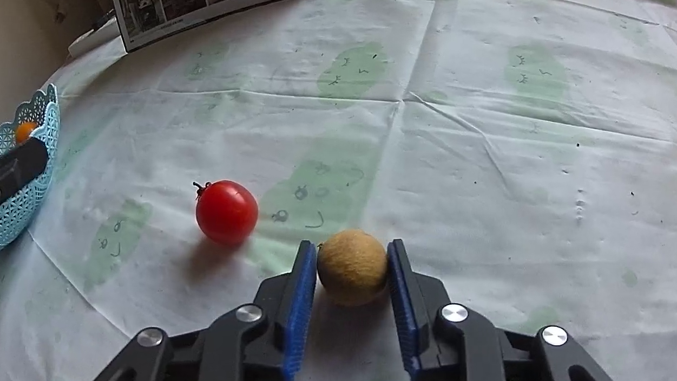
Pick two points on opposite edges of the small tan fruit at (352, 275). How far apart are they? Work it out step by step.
Actual size ≈ 2.8 cm
Edge pixels: (350, 228), (354, 306)
Size in the image = sqrt((354 - 350)^2 + (306 - 228)^2) = 78 px
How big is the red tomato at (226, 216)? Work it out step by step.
Actual size ≈ 3.0 cm
Edge pixels: (224, 179), (228, 247)
Size in the image = sqrt((228 - 224)^2 + (247 - 179)^2) = 68 px
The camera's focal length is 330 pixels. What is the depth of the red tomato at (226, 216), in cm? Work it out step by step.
Distance = focal length * actual size / size in the image = 330 * 3.0 / 68 = 14.6 cm
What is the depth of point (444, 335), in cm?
7.1
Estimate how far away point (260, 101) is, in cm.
21.8
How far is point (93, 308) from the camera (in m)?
0.132
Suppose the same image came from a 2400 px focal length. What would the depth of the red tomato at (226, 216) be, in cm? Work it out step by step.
Distance = focal length * actual size / size in the image = 2400 * 3.0 / 68 = 105.9 cm
